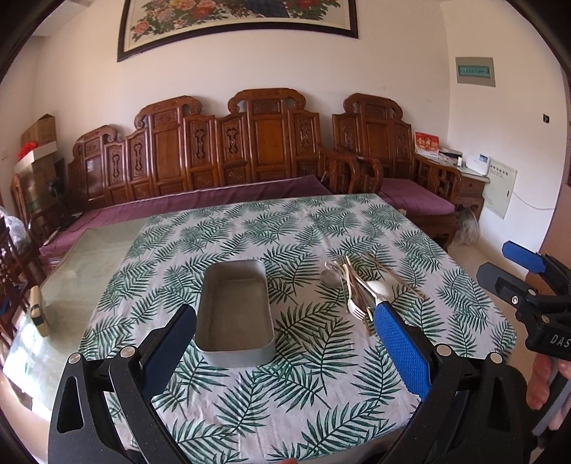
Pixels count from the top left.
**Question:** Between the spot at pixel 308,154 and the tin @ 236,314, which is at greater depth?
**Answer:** The spot at pixel 308,154

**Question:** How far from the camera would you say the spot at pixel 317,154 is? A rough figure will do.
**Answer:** 141 cm

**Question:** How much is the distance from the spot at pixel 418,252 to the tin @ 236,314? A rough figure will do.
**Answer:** 50 cm

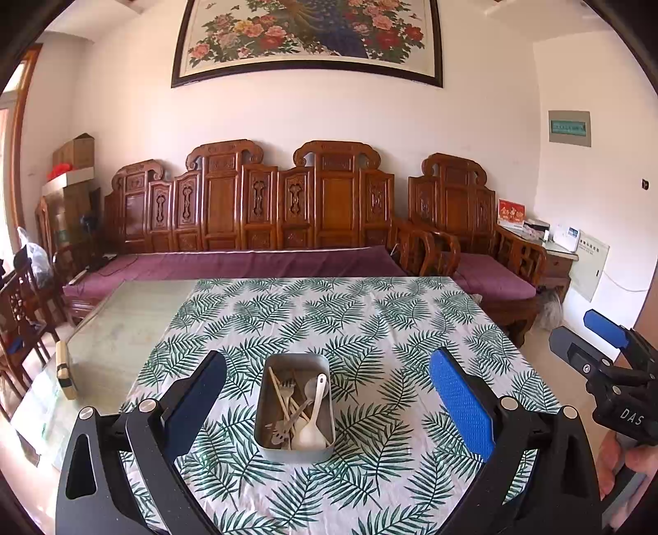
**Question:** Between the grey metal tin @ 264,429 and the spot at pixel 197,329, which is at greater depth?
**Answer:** The spot at pixel 197,329

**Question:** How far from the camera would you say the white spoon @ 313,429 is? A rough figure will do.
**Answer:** 36 cm

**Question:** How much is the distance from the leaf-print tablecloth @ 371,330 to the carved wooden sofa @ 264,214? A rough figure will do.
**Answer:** 107 cm

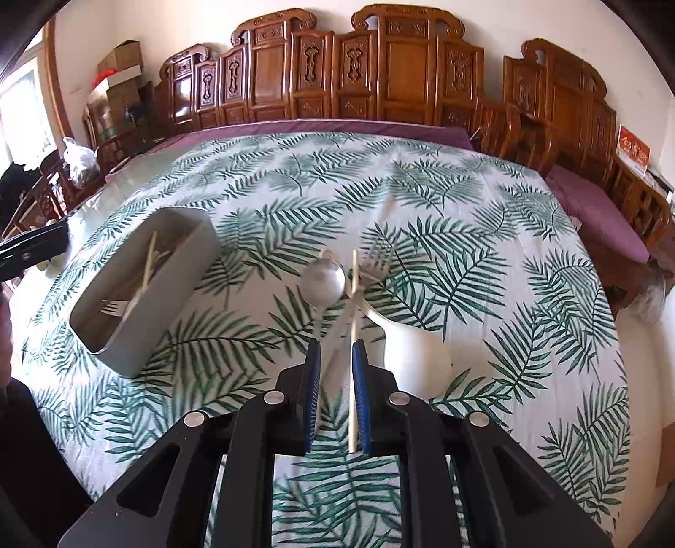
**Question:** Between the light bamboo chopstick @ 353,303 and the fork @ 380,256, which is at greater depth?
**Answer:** The fork

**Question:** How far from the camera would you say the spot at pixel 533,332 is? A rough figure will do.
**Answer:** 20 cm

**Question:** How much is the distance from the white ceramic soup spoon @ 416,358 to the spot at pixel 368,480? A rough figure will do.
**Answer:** 10 cm

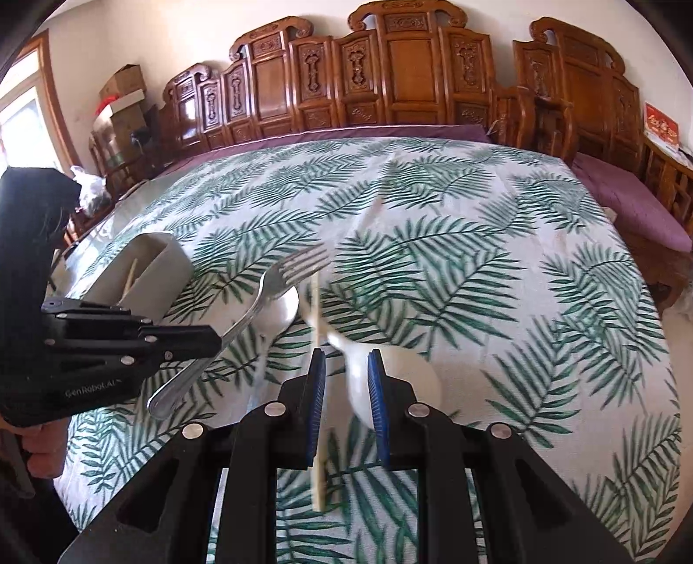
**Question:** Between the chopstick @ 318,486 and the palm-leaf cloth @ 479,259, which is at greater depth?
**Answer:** The palm-leaf cloth

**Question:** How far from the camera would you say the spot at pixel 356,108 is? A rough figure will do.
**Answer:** 104 cm

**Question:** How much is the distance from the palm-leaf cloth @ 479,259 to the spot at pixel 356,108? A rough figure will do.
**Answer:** 112 cm

